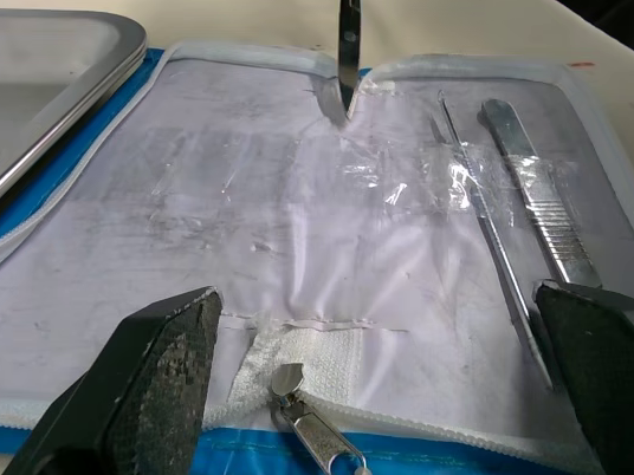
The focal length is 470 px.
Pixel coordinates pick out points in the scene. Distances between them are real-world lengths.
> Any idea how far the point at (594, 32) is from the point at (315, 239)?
That's roughly 22.1 centimeters.
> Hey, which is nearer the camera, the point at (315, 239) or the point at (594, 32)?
The point at (315, 239), it seems.
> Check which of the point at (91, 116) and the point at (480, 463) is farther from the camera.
The farther one is the point at (91, 116).
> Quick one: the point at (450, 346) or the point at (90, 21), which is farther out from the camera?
The point at (90, 21), I'd say.
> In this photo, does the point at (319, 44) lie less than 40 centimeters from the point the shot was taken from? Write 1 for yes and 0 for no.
1
